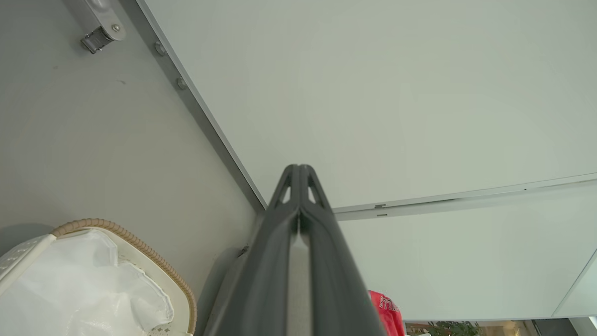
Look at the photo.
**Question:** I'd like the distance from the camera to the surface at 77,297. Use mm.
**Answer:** 351 millimeters

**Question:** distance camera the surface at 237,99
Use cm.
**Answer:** 65.1 centimeters

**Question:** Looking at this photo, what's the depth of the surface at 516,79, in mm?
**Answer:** 526 millimeters

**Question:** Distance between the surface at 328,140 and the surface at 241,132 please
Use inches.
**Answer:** 10.3 inches

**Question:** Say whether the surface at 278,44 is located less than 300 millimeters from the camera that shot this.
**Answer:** no

